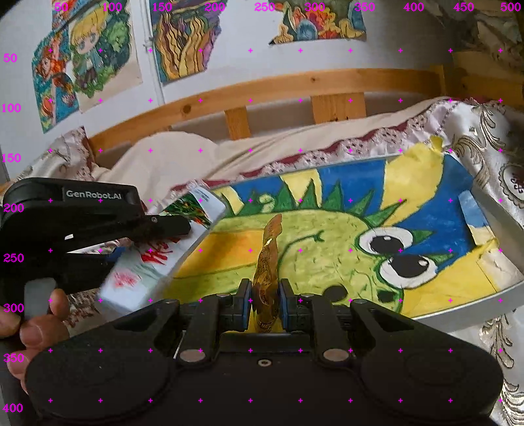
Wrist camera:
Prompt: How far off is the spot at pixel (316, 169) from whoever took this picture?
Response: 33.0 cm.

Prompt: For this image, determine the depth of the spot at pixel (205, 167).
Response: 42.6 cm.

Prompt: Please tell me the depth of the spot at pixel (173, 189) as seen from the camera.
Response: 38.5 cm.

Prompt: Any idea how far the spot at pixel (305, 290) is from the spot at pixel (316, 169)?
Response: 19.4 cm.

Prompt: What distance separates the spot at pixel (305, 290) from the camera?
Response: 19.1 cm.

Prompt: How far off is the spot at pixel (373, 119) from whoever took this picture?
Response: 39.2 cm.

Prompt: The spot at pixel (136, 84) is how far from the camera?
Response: 49.8 cm.

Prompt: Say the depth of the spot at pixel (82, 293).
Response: 24.4 cm.

